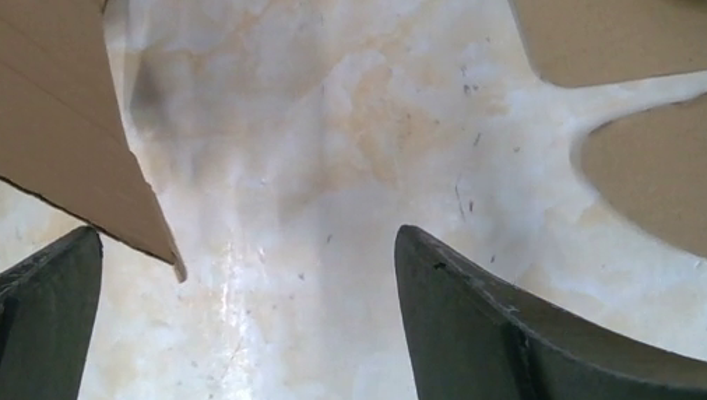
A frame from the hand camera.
### At what distance from the camera does the spot at pixel (464, 168) appear?
around 218 millimetres

### Are the camera and the spot at pixel (363, 175) separated by more than 400 millimetres? Return a boolean.
false

### Tell me the distance from the viewpoint to the spot at pixel (229, 193).
around 249 millimetres

### How far is the spot at pixel (477, 39) from where the picture was taken?
around 218 millimetres

